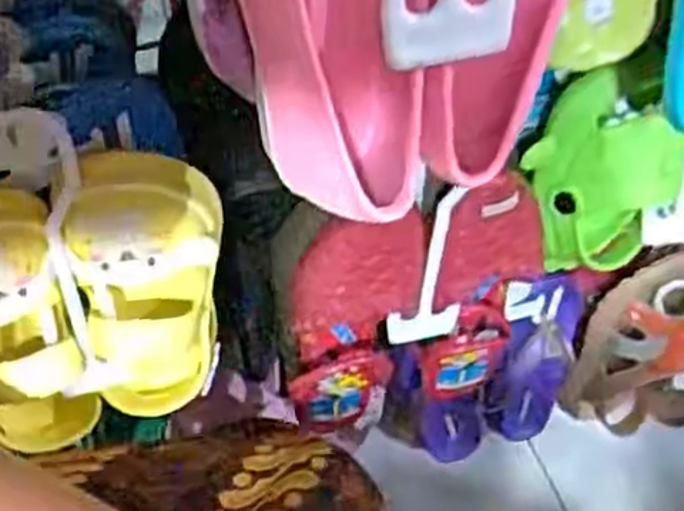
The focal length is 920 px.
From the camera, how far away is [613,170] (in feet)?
1.734

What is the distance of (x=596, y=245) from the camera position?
57.5 cm

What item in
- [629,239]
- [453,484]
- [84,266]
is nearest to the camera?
[84,266]

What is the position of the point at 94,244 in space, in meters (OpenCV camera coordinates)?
(-0.118, -0.006, 0.428)

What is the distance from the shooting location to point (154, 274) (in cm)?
44.2

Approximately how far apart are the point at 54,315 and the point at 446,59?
25.1 cm

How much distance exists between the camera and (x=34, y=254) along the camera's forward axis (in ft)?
1.391

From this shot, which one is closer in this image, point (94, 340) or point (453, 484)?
point (94, 340)

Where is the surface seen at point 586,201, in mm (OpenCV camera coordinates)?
(131, -28, 543)

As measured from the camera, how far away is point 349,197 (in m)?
0.315

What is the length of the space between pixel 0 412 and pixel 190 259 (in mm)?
131

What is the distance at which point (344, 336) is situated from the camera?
1.766 ft

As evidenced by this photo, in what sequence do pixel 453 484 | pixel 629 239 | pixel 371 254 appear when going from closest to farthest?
pixel 371 254 → pixel 629 239 → pixel 453 484

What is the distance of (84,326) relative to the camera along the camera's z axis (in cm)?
45.1

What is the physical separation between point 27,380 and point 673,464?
0.825 metres

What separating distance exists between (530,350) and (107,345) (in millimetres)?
464

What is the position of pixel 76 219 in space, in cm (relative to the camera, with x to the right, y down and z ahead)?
(-12.6, -1.7, 42.6)

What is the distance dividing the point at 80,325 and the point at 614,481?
0.771m

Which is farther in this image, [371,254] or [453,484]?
[453,484]

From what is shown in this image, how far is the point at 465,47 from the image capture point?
0.964 ft

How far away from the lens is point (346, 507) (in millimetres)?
489

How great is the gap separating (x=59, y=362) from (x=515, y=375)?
0.483 metres

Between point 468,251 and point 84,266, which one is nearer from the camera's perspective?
point 84,266
